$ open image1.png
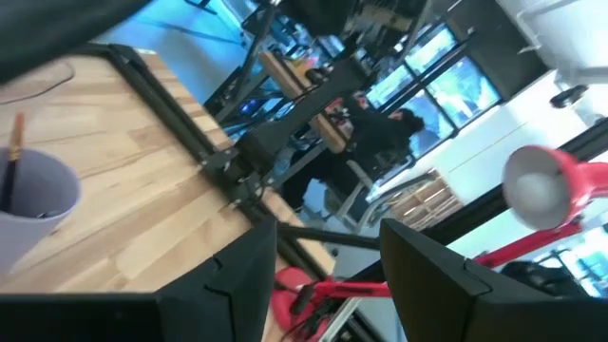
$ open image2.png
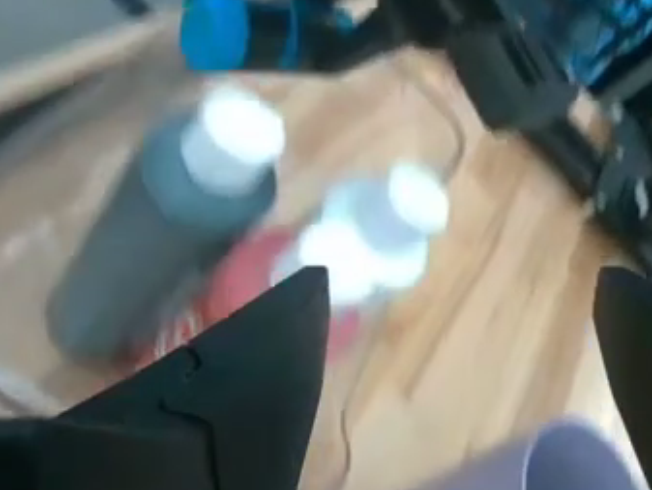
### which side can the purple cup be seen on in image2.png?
right

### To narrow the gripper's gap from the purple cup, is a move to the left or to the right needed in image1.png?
left

